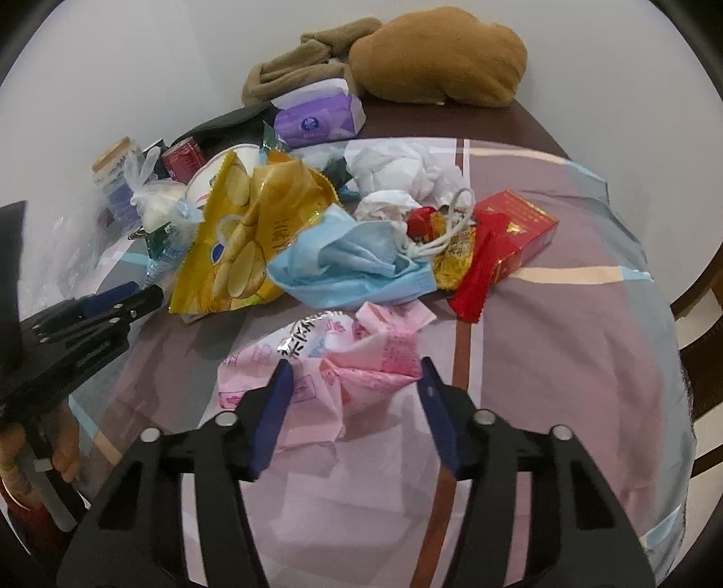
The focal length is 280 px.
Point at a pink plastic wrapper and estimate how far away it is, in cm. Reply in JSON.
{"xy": [350, 364], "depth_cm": 10.7}
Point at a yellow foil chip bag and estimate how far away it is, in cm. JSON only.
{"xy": [252, 217], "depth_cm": 14.4}
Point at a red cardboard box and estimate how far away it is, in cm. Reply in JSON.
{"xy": [531, 229], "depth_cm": 16.6}
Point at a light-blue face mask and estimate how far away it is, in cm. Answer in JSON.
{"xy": [342, 262], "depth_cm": 13.7}
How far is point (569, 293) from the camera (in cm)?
15.2
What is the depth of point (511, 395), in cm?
12.5
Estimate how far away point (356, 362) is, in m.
0.107
